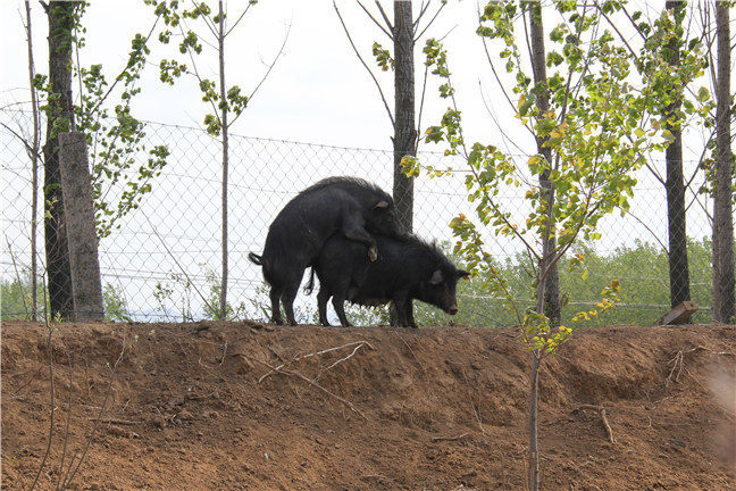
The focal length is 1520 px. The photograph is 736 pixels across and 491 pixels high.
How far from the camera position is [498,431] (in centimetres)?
1053

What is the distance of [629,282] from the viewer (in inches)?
1037

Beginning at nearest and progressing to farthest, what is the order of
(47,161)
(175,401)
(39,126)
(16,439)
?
(16,439) → (175,401) → (39,126) → (47,161)

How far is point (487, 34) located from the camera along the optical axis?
802cm

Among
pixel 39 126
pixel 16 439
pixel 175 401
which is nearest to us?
pixel 16 439

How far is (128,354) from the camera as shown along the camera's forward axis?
31.5 feet

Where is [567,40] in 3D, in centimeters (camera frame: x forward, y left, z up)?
(802, -105, 108)

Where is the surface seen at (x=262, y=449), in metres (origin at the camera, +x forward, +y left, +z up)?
(8.64, 0.60, -1.16)

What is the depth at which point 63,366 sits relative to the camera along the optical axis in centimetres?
914

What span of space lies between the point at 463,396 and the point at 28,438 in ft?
13.5

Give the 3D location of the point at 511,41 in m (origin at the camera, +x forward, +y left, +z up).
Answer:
(7.49, -0.71, 1.00)

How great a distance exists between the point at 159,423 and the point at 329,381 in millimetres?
2066

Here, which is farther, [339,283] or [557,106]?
[339,283]

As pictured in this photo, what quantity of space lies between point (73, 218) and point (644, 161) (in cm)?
622

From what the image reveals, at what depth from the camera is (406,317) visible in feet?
45.6

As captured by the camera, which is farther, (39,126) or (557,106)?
(39,126)

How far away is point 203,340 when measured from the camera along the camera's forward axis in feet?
33.9

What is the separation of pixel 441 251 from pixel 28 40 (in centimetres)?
451

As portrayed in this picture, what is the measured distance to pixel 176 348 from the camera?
10.1 m

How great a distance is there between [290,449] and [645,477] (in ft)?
7.96

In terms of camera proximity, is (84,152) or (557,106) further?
(84,152)

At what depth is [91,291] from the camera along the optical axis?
12.3 m

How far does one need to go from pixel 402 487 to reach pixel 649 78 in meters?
2.79
